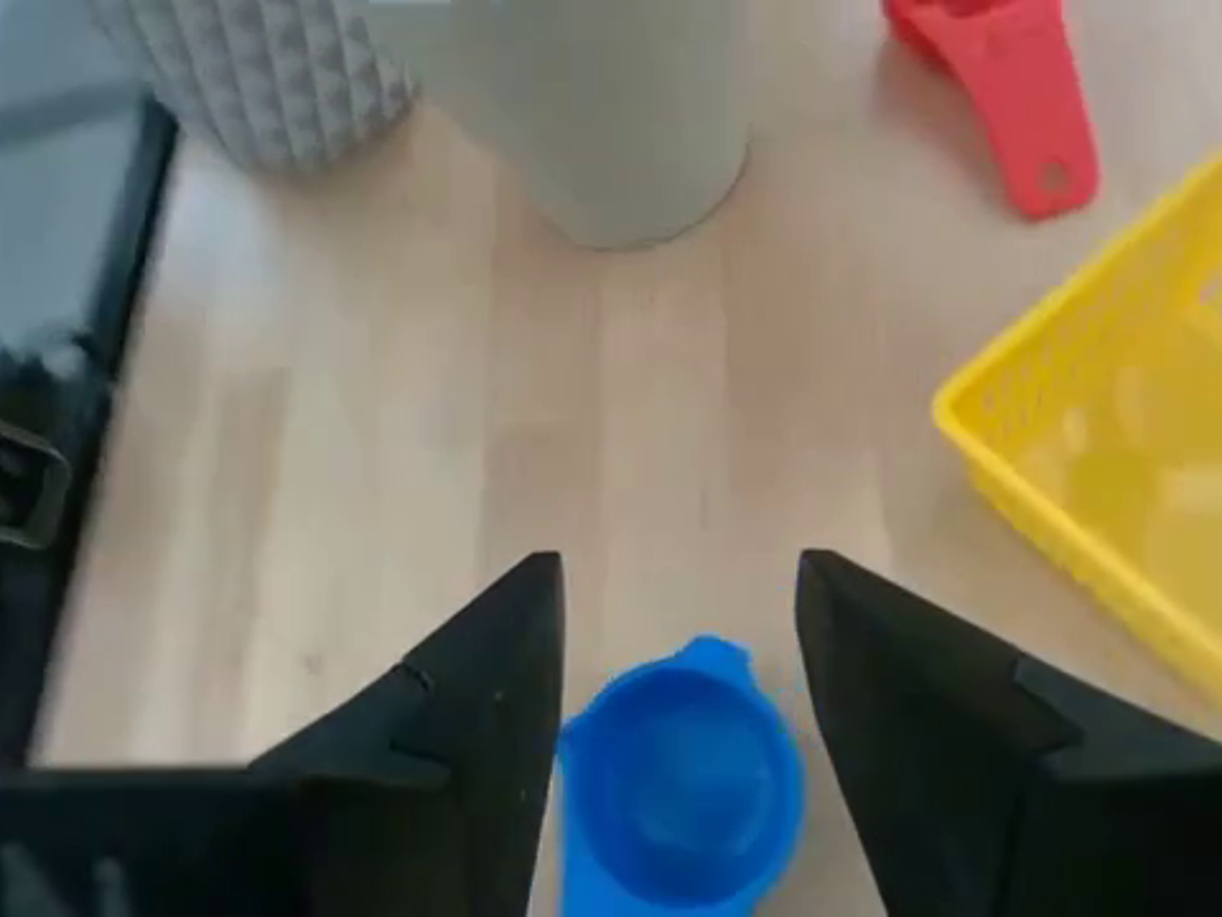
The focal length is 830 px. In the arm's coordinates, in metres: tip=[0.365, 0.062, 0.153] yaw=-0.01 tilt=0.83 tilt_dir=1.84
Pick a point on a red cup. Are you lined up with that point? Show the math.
Red cup: pixel (991, 75)
Going straight down, the gripper lands at: (795, 716)
Error right in the picture ~ 0.086 m
Error up in the picture ~ 0.214 m
Picture right, in the arm's axes = (cos(yaw), sin(yaw)) = (cos(-0.01), sin(-0.01)) = (1.000, -0.010)
Picture up, in the arm's axes = (-sin(yaw), cos(yaw)) = (0.010, 1.000)
Move = error right * picture right + error up * picture up = 0.086 * (1.000, -0.010) + 0.214 * (0.010, 1.000) = (0.088, 0.213) m
New position = tip + move = (0.365, 0.062) + (0.088, 0.213) = (0.453, 0.275) m
Distance to move = sqrt(0.088**2 + 0.213**2) = 0.230 m
Lined up (within 0.02 m)? 0.230 >= 0.02, so no
